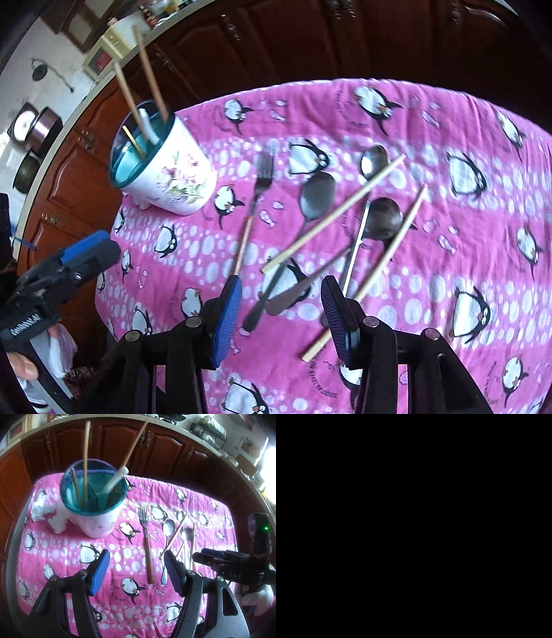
I want to know how far the pink penguin cloth near column 120, row 556 is from the camera. In m, please. Just the number.
0.23
the camera and the teal-rimmed holder near column 94, row 499 more than 0.3 m apart? Return a boolean.
false
Is the separation between pixel column 177, row 471 and the camera under 0.5 m? Return a boolean.
false
So how far away from us is pixel column 85, row 540 in this picture? In m, please. Just the number.
0.23
The fork near column 146, row 534: less than 0.1 m from camera? Return a boolean.
false
Depth estimate for pixel column 124, row 612, please. In m, please. Just the number.
0.16
What's the camera's distance to pixel column 106, row 511? In m, please. Just the number.
0.15
